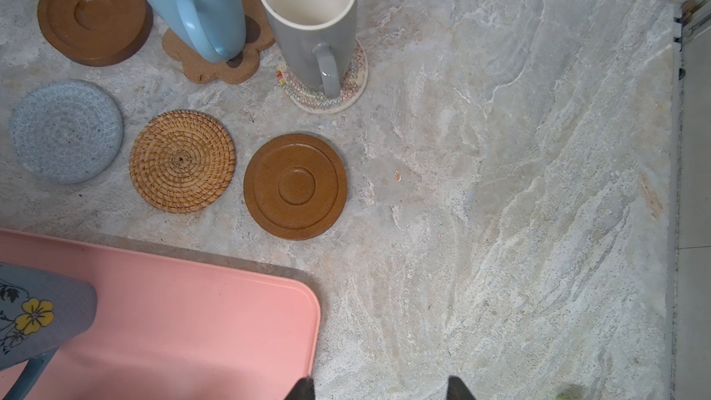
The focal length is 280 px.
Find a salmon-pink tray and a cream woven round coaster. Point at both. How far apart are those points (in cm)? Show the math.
Salmon-pink tray: pixel (190, 358), depth ≈ 28.4 cm
Cream woven round coaster: pixel (182, 154), depth ≈ 30.5 cm
Difference in the image plane ≈ 19.7 cm
Depth difference = 30.5 - 28.4 = 2.1 cm
Total distance = √(difference in the image plane² + depth difference²) = √(19.7² + 2.1²) = 19.8 cm
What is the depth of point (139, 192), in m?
0.30
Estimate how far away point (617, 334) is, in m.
0.32
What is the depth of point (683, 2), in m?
0.41
